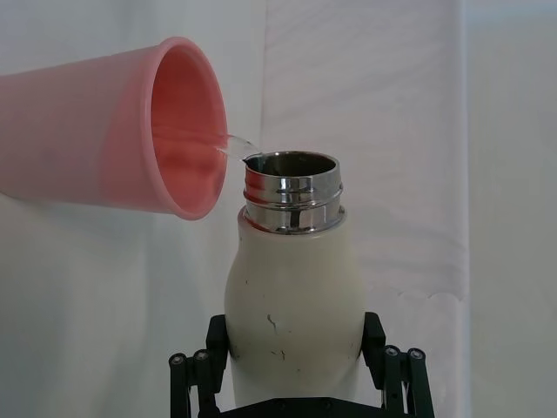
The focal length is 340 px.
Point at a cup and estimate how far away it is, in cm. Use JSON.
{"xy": [80, 144], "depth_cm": 10.9}
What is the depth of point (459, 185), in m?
0.460
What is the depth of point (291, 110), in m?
0.522
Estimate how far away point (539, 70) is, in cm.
55.3
